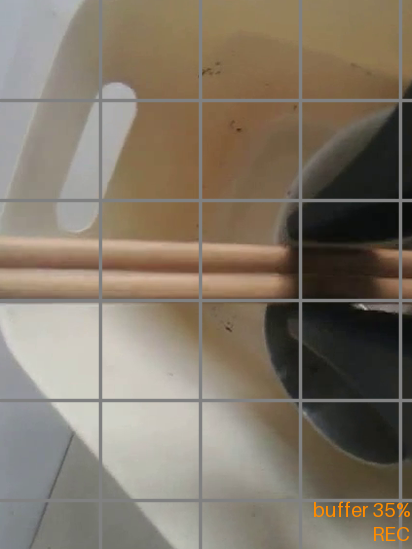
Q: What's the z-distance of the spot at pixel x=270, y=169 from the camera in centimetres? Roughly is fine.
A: 30
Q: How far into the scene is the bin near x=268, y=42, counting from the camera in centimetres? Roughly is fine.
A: 22
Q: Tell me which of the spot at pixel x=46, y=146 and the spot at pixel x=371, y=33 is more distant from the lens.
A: spot at pixel x=46, y=146
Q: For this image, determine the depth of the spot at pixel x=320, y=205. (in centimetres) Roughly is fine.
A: 10
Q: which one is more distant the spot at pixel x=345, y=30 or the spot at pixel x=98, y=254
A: spot at pixel x=345, y=30
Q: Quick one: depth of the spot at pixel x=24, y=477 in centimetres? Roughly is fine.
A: 36
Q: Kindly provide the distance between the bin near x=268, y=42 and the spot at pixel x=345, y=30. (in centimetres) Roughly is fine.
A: 5
